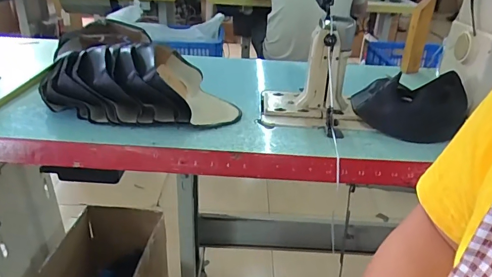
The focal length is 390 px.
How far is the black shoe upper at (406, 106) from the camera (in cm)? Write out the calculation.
Endpoints: (352, 108), (468, 105)
Actual size: about 21.2 cm
Size in pixels = sqrt((468 - 352)^2 + (108 - 105)^2) = 116 px
Distance = focal length * actual size / size in pixels = 390 * 21.2 / 116 = 71.3 cm
